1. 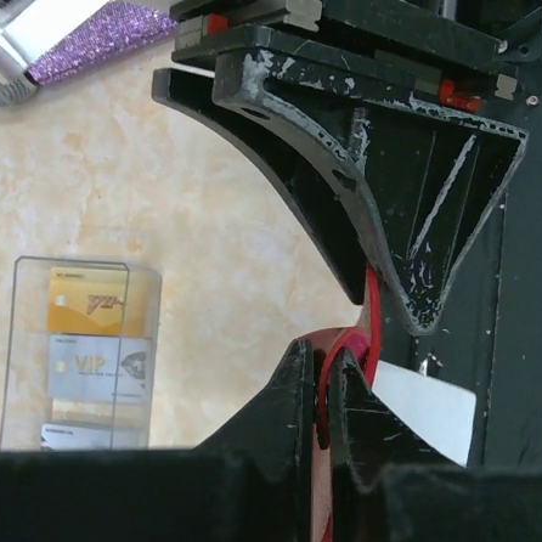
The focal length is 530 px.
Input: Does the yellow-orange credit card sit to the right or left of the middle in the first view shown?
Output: left
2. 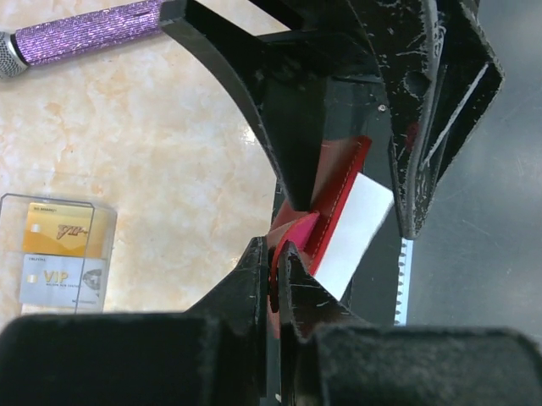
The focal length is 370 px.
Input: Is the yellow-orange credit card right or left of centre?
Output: left
